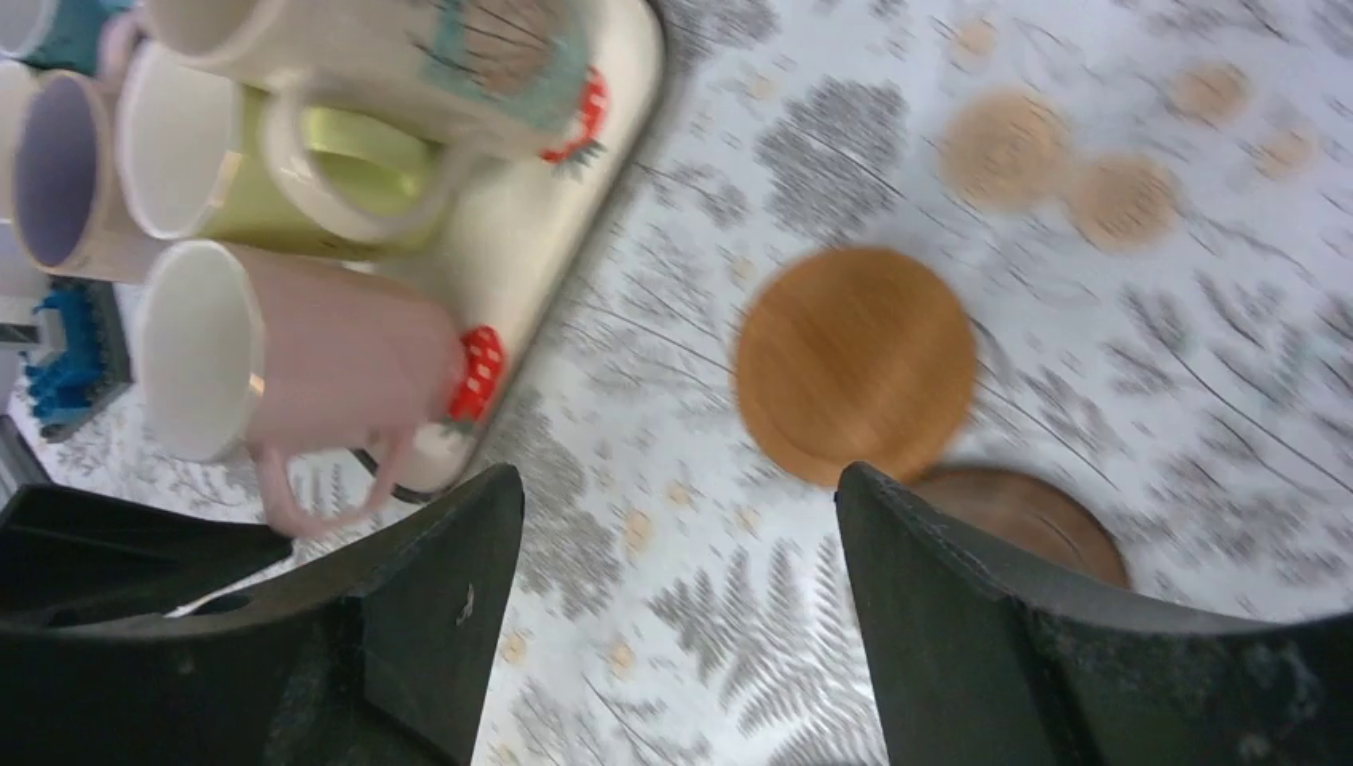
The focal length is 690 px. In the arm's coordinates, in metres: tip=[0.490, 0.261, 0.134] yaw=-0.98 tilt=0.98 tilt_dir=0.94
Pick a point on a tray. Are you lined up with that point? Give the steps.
Tray: pixel (524, 216)
Where the gripper would land if lowered straight down: (832, 444)
Offset right in the image ≈ -0.147 m
Offset up in the image ≈ 0.104 m
Image right, in the arm's axes = (cos(yaw), sin(yaw)) = (cos(-0.98), sin(-0.98)) = (0.557, -0.830)
Image up, in the arm's axes = (-sin(yaw), cos(yaw)) = (0.830, 0.557)
Move = offset right · image right + offset up · image up = -0.147 · (0.557, -0.830) + 0.104 · (0.830, 0.557) = (0.004, 0.180) m
Target = tip + move = (0.490, 0.261) + (0.004, 0.180) = (0.494, 0.441) m
Length of the move = √(0.004² + 0.180²) = 0.180 m
Lined up (within 0.02 m)? 0.180 ≥ 0.02, so no
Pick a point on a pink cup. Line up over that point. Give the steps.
Pink cup: pixel (297, 355)
Where the gripper would land if lowered straight down: (832, 444)
Offset right in the image ≈ -0.170 m
Offset up in the image ≈ 0.034 m
Image right, in the arm's axes = (cos(yaw), sin(yaw)) = (cos(-0.98), sin(-0.98)) = (0.557, -0.830)
Image up, in the arm's axes = (-sin(yaw), cos(yaw)) = (0.830, 0.557)
Move = offset right · image right + offset up · image up = -0.170 · (0.557, -0.830) + 0.034 · (0.830, 0.557) = (-0.066, 0.160) m
Target = tip + move = (0.490, 0.261) + (-0.066, 0.160) = (0.424, 0.421) m
Length of the move = √((-0.066)² + 0.160²) = 0.173 m
Already lined up (within 0.02 m)? 0.173 ≥ 0.02, so no
